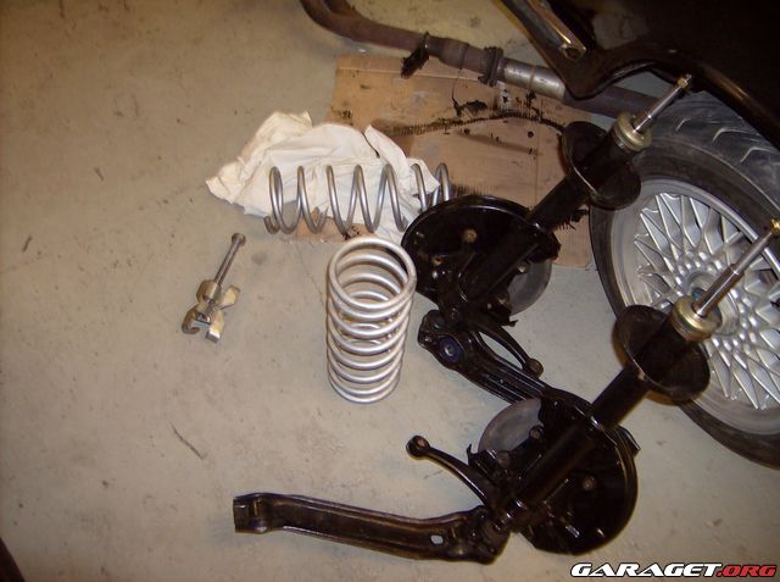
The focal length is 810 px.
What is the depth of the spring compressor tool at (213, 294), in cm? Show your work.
Edges: (239, 232), (196, 333)
Physical span across the view ≈ 22.8 cm
Apparent span = √((239 - 196)² + (333 - 232)²) = 110 px
Depth = focal length × physical span / apparent span = 810 × 22.8 / 110 = 167.9 cm
